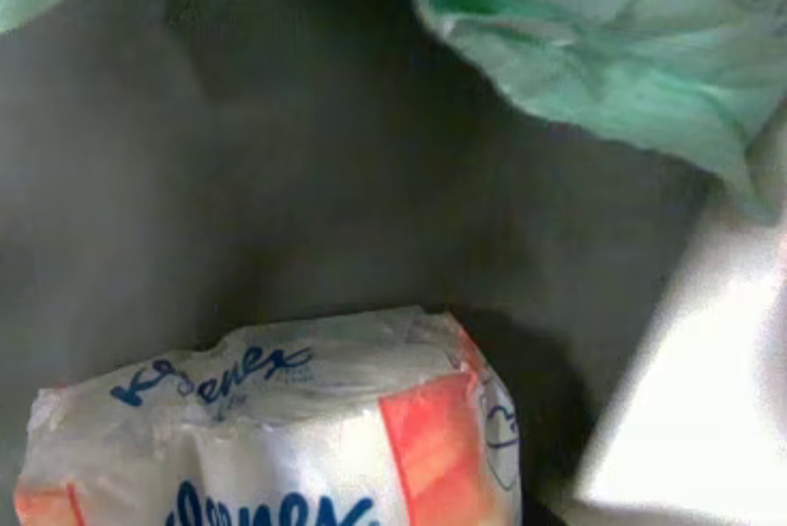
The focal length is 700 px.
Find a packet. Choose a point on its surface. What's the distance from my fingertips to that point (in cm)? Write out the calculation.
Where the fingertips would meet: pixel (302, 524), depth ≈ 9.5 cm
Packet: pixel (271, 484), depth ≈ 6.8 cm
Forward = object depth − fingertip depth = 6.8 − 9.5 = -2.7 cm
Right of the fingertips ≈ -0.3 cm
Down from the fingertips ≈ -1.4 cm
Distance = √(forward² + right² + down²) = √((-2.7)² + (-0.3)² + (-1.4)²) = 3.1 cm
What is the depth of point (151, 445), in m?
0.070
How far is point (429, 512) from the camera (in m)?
0.069
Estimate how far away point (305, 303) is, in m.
0.086
